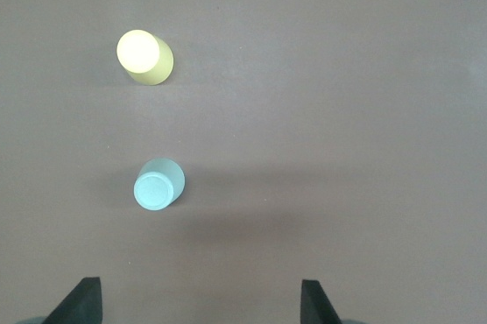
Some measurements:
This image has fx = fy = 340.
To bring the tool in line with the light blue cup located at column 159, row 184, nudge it left.
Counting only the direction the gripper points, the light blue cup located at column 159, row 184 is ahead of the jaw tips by 0.315 m.
